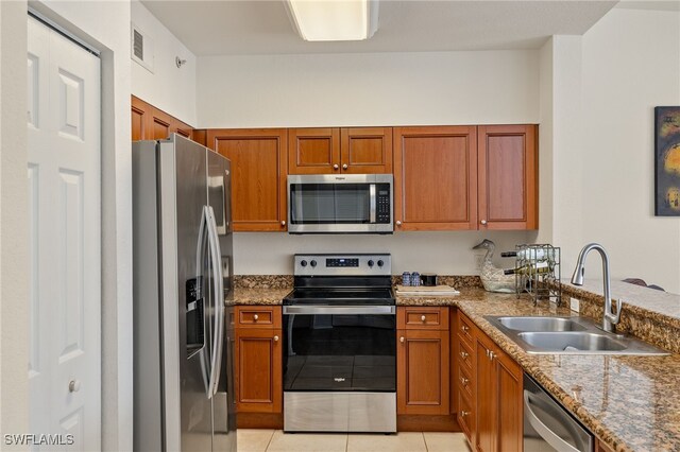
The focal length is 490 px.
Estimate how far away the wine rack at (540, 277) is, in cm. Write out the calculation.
Edge pixels: (535, 243), (535, 303)
Actual size ≈ 37.5 cm
Size in the image = 303 − 243 = 60 px
Distance from the camera = focal length × actual size / size in the image = 490 × 37.5 / 60 = 306.2 cm
